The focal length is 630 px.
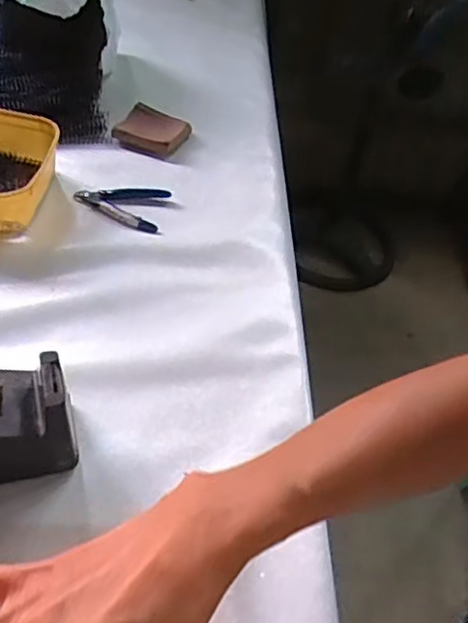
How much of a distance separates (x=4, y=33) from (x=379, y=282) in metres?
1.380

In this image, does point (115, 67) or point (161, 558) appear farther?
point (115, 67)

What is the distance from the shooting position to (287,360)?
0.661 metres

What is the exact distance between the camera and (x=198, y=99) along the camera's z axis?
96.7cm

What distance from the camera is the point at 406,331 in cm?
188.4

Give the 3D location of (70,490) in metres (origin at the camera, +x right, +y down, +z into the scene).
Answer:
(-0.140, 0.151, 0.545)

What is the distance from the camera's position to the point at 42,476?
543mm

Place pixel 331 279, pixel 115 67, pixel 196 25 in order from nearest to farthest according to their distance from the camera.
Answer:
pixel 115 67 → pixel 196 25 → pixel 331 279

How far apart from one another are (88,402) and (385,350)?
1.356m

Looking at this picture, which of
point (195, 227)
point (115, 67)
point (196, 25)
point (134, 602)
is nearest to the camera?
point (134, 602)

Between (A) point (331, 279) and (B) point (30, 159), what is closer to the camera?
(B) point (30, 159)

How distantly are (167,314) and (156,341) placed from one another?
0.041 meters

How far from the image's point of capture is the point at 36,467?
0.534 metres

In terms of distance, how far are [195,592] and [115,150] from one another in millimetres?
696

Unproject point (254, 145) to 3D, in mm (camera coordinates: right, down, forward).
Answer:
(30, -243, 912)

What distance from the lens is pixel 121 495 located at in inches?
21.55

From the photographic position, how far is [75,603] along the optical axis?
25.7cm

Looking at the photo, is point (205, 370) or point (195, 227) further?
point (195, 227)

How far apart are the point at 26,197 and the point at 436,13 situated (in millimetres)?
1057

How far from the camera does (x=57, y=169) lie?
0.821m

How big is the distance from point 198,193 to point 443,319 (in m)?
1.317

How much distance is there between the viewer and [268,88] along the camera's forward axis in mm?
1065

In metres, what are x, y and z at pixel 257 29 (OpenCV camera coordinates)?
(0.045, -0.533, 1.166)
